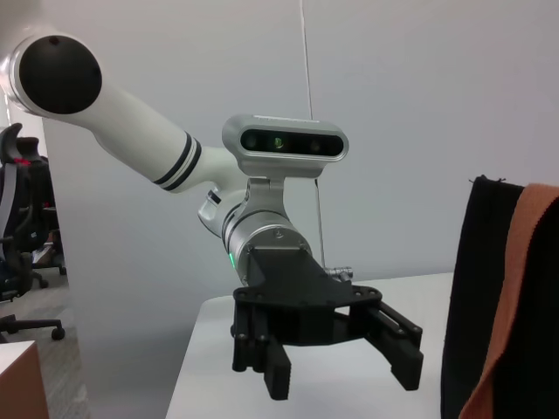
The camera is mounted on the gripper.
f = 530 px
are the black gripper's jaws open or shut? open
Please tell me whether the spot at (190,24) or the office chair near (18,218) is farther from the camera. the office chair near (18,218)
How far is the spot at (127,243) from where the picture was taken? 82.0 centimeters
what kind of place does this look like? an office or robotics lab
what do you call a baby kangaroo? a joey
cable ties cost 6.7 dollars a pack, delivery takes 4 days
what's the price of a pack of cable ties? a pack of cable ties costs 6.7 dollars.
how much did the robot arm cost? can't tell from the photo
